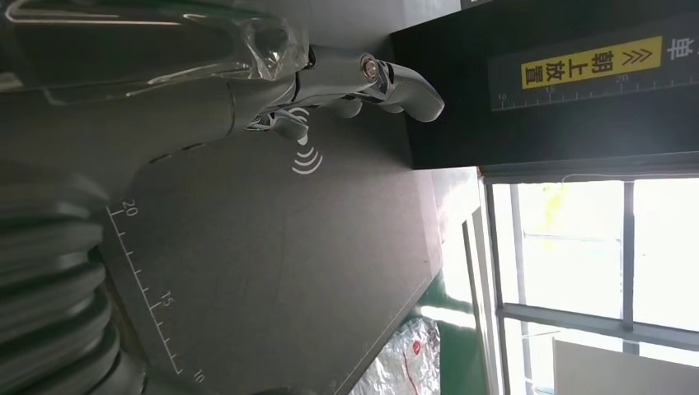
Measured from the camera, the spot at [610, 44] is 268 millimeters away.
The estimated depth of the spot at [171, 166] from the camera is 176 millimeters.
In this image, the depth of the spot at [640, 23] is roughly 255 millimeters.
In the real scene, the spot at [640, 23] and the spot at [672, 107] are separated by 66 millimeters, point to point.
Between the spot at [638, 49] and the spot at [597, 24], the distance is 35 millimeters.
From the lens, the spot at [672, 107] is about 261 millimeters away.
